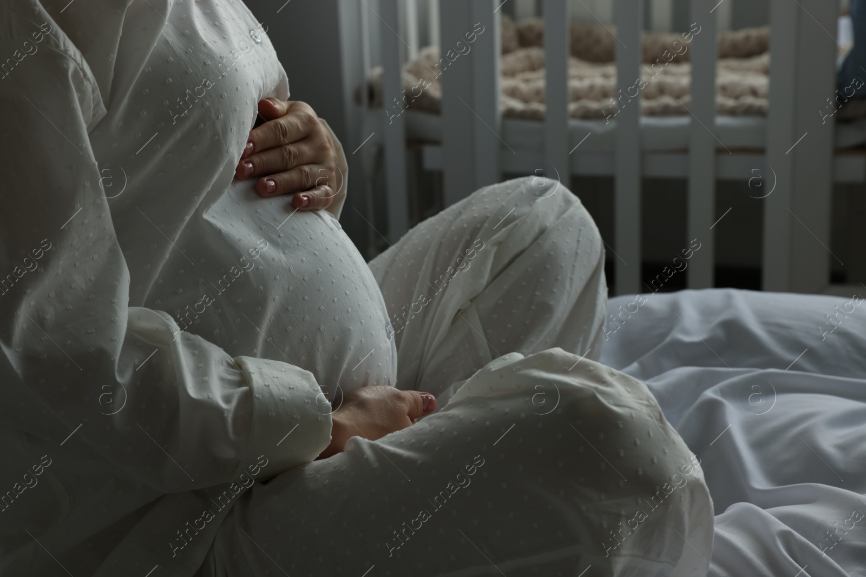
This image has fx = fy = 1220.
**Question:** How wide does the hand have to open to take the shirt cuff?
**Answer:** 0.1 m

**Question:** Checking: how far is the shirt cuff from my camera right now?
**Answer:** 1.2 m

